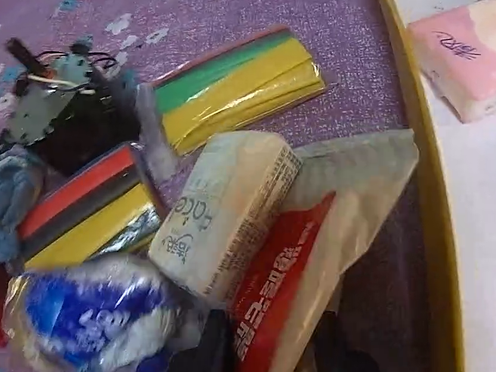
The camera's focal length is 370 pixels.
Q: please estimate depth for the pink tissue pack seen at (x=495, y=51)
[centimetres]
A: 12.9
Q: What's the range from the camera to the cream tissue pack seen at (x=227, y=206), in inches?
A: 5.0
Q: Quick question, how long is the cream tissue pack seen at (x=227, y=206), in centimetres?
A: 6.4
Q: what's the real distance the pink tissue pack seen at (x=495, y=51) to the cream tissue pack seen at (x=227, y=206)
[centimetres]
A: 13.7
